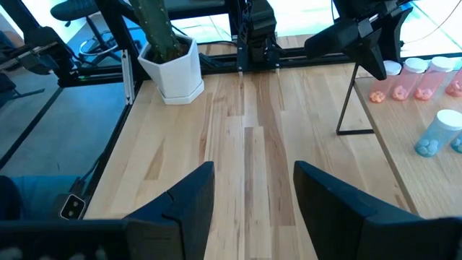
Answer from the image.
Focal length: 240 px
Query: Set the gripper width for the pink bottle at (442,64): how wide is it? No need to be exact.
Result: 3 cm
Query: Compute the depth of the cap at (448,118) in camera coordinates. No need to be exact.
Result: 25 cm
